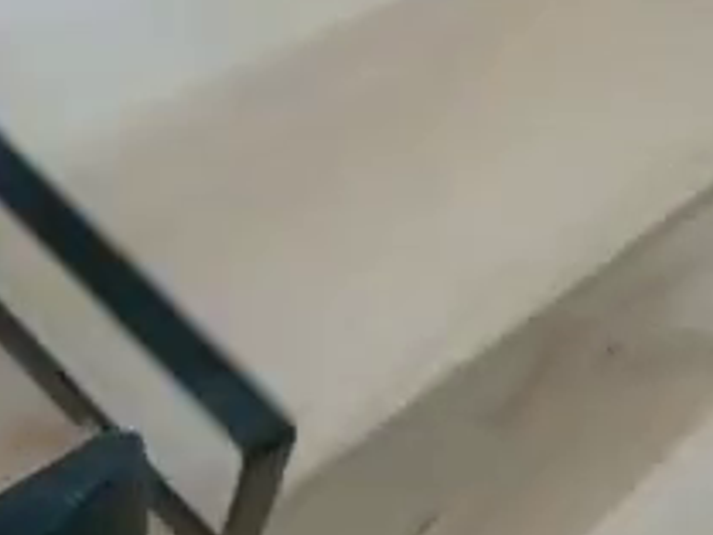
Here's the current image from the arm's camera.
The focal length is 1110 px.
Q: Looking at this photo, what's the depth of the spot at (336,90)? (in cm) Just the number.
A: 29.9
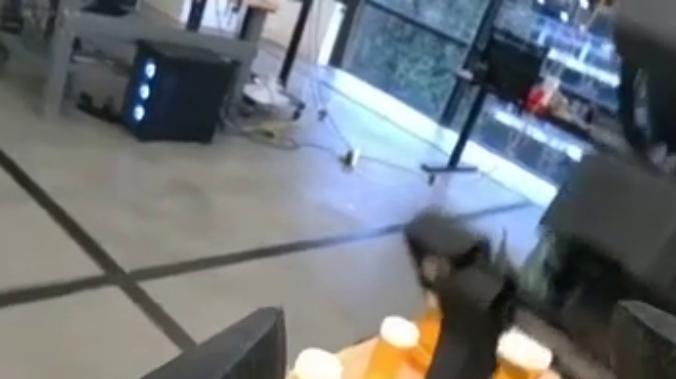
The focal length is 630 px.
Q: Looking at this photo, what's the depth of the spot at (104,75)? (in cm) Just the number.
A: 364.6
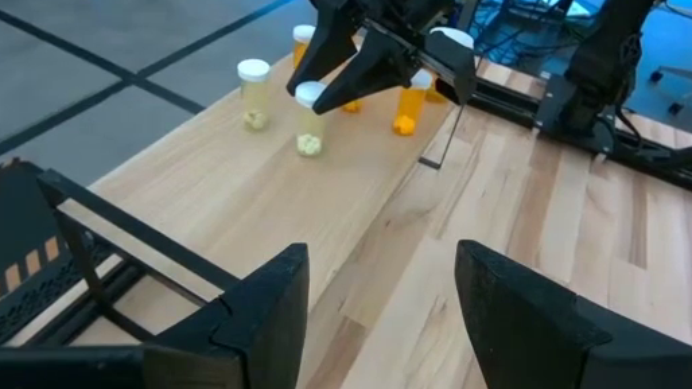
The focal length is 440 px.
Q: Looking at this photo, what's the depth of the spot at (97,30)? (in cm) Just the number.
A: 242.5
